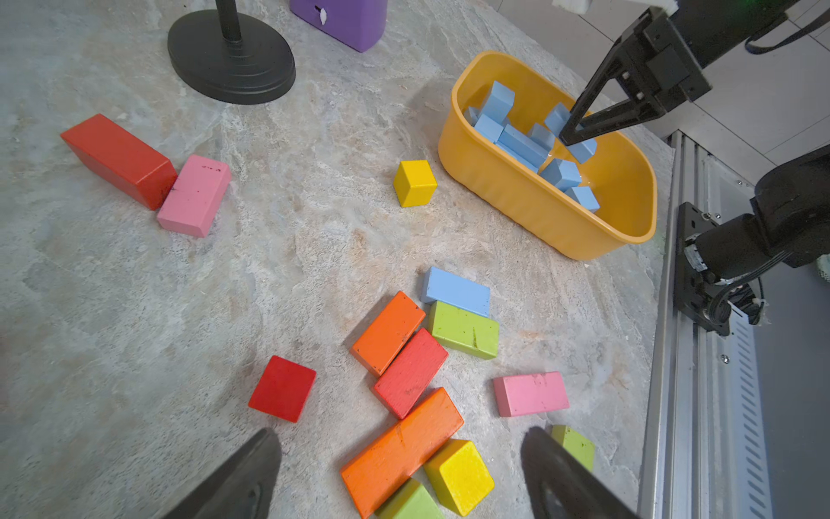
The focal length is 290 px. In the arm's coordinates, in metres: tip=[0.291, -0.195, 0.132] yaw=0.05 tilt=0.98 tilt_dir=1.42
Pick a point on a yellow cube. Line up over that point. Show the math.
Yellow cube: at (456, 471)
Going straight down, the gripper lands at: (356, 434)
Offset right in the image ≈ 0.059 m
Offset up in the image ≈ -0.020 m
Image right, in the arm's axes = (cos(yaw), sin(yaw)) = (cos(0.05), sin(0.05)) = (0.999, 0.050)
Image up, in the arm's axes = (-sin(yaw), cos(yaw)) = (-0.050, 0.999)
Move = offset right × image right + offset up × image up = 0.059 × (0.999, 0.050) + (-0.020) × (-0.050, 0.999) = (0.060, -0.017) m
Goal = tip + move = (0.291, -0.195) + (0.060, -0.017) = (0.351, -0.212) m
Distance to move = √(0.060² + (-0.017)²) = 0.062 m
Lined up already (within 0.02 m)? 0.062 ≥ 0.02, so no
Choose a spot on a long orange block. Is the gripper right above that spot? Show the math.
Long orange block: at (396, 455)
Going straight down, the gripper lands at: (356, 434)
Offset right in the image ≈ 0.024 m
Offset up in the image ≈ -0.011 m
Image right, in the arm's axes = (cos(yaw), sin(yaw)) = (cos(0.05), sin(0.05)) = (0.999, 0.050)
Image up, in the arm's axes = (-sin(yaw), cos(yaw)) = (-0.050, 0.999)
Move = offset right × image right + offset up × image up = 0.024 × (0.999, 0.050) + (-0.011) × (-0.050, 0.999) = (0.025, -0.010) m
Goal = tip + move = (0.291, -0.195) + (0.025, -0.010) = (0.316, -0.205) m
Distance to move = √(0.025² + (-0.010)²) = 0.027 m
Lined up (within 0.02 m)? 0.027 ≥ 0.02, so no
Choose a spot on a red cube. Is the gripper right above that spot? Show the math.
Red cube: at (283, 388)
Going straight down, the gripper lands at: (356, 434)
Offset right in the image ≈ -0.048 m
Offset up in the image ≈ 0.022 m
Image right, in the arm's axes = (cos(yaw), sin(yaw)) = (cos(0.05), sin(0.05)) = (0.999, 0.050)
Image up, in the arm's axes = (-sin(yaw), cos(yaw)) = (-0.050, 0.999)
Move = offset right × image right + offset up × image up = -0.048 × (0.999, 0.050) + 0.022 × (-0.050, 0.999) = (-0.049, 0.020) m
Goal = tip + move = (0.291, -0.195) + (-0.049, 0.020) = (0.242, -0.175) m
Distance to move = √((-0.049)² + 0.020²) = 0.053 m
Lined up (within 0.02 m)? 0.053 ≥ 0.02, so no
